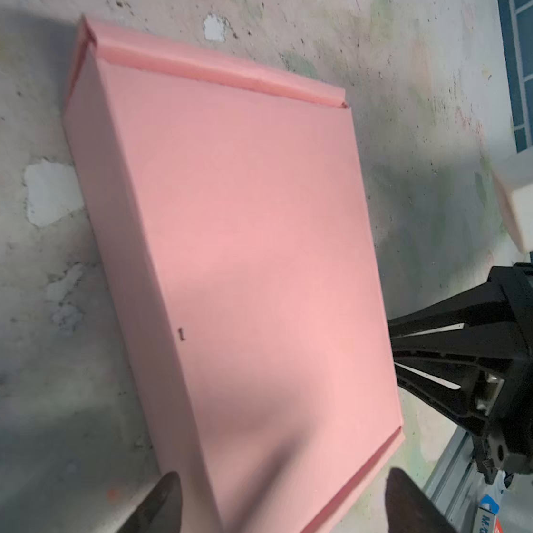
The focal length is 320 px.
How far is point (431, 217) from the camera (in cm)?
29.0
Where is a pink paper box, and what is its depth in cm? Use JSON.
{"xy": [213, 145], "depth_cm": 9.7}
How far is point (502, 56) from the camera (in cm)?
47.6
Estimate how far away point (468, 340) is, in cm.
16.0
